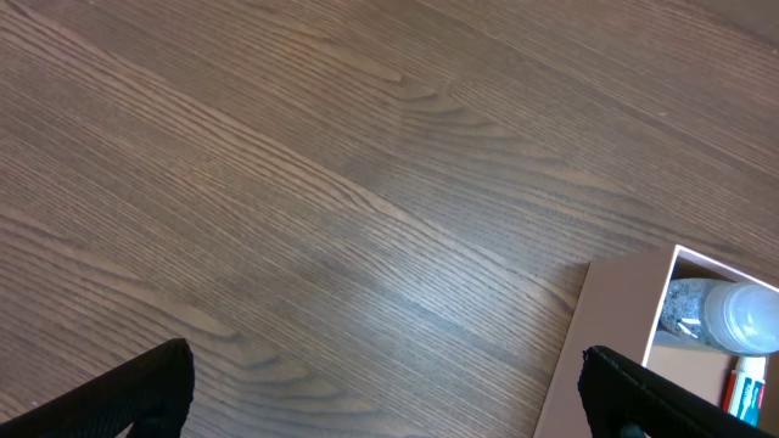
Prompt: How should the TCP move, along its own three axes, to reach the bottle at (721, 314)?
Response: 203 mm to the right, 85 mm down and 120 mm forward.

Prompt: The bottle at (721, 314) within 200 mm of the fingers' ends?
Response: No.

